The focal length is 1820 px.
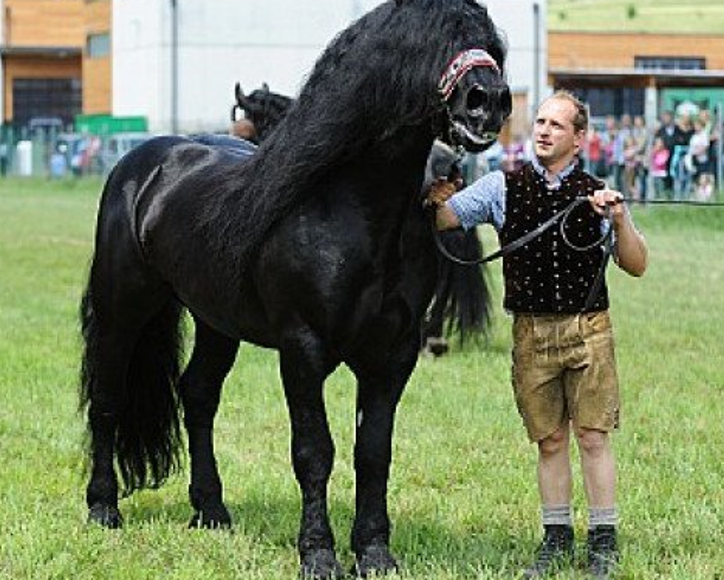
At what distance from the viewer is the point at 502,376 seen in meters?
12.4

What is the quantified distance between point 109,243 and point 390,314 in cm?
196

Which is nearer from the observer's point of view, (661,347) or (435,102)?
(435,102)

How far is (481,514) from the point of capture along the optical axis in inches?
310

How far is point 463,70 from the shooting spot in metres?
6.11

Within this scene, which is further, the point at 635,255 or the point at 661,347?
the point at 661,347

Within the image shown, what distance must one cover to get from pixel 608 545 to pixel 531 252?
1110 mm

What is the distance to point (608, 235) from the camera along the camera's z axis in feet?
21.7

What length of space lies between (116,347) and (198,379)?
1.32 ft

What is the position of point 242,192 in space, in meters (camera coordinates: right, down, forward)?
(-0.46, -0.37, 7.00)

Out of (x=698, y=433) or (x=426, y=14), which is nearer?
(x=426, y=14)

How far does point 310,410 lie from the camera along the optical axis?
6808mm

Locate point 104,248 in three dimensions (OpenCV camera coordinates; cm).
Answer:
(-116, -19, 821)

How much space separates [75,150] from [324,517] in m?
56.6

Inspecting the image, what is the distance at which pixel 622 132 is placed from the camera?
34.8m

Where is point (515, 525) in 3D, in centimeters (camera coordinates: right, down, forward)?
(65, 99, 768)

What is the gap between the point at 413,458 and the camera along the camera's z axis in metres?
9.35

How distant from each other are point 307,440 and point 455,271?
5.32 metres

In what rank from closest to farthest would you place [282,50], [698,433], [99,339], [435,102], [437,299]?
[435,102], [99,339], [698,433], [437,299], [282,50]

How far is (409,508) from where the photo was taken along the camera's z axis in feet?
26.6

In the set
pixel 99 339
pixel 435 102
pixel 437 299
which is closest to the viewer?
pixel 435 102

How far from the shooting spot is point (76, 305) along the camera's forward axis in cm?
1763

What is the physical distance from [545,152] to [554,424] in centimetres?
101
